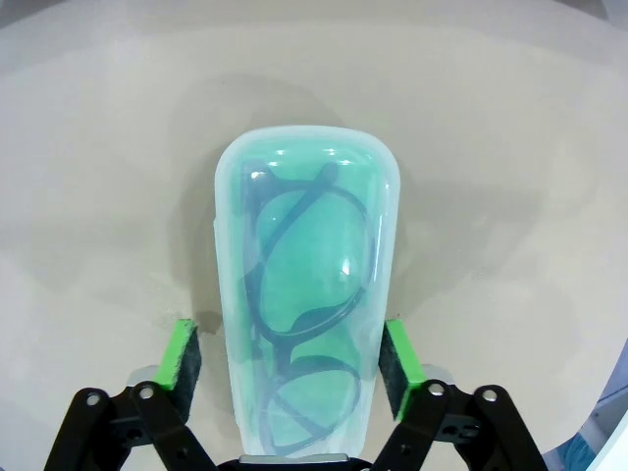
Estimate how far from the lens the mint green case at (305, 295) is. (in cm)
It's 12.9 cm away.
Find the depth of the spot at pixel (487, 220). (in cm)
Depth: 14.9 cm.
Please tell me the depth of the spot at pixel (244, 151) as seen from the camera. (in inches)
Estimated at 4.6 in.
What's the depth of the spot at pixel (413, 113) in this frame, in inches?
That's 5.1 in.
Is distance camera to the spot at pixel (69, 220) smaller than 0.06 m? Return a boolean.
false
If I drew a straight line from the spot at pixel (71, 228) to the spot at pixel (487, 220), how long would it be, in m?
It comes to 0.188 m.
